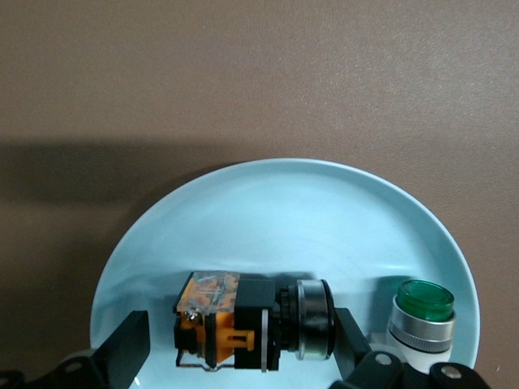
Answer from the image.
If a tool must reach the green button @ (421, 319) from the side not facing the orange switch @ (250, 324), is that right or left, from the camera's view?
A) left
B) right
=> B
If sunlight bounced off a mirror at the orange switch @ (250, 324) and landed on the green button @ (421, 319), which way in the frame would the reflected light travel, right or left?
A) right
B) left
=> A
